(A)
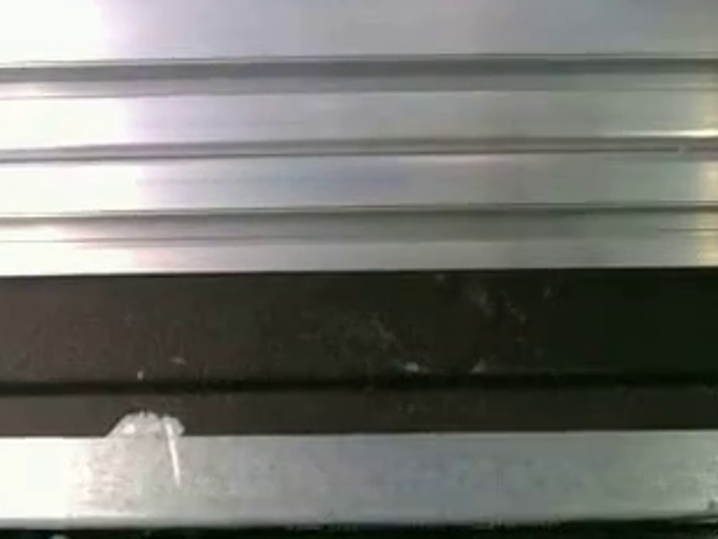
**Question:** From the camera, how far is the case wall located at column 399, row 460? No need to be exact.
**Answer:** 66mm

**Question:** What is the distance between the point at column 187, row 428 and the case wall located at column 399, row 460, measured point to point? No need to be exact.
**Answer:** 16mm

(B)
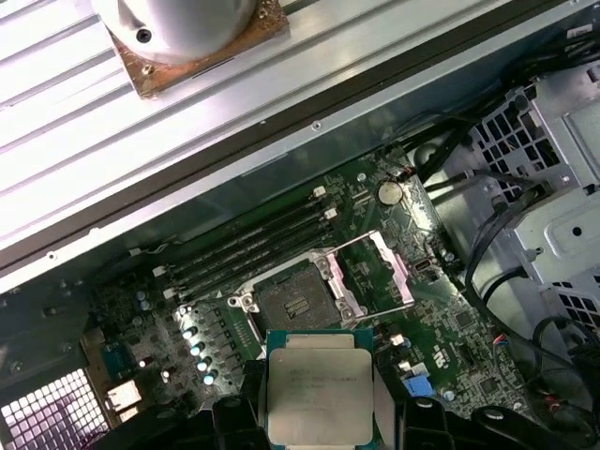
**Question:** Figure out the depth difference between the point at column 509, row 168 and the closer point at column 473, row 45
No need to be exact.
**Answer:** 127mm

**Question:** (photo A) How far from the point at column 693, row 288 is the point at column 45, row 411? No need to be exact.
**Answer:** 48mm

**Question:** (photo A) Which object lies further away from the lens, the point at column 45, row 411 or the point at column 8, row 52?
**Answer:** The point at column 8, row 52

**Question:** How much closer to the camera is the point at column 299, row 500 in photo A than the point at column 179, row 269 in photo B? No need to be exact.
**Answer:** 249mm

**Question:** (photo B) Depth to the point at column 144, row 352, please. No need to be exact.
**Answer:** 314mm

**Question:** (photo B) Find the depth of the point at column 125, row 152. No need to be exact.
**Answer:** 348mm

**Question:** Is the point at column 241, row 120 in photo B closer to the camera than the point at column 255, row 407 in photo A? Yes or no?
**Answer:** No

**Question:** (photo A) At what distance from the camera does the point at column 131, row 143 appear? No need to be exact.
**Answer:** 252mm

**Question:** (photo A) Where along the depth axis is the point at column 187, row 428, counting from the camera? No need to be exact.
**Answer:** 67mm

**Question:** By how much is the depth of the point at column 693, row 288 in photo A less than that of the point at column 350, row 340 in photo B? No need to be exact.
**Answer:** 94mm

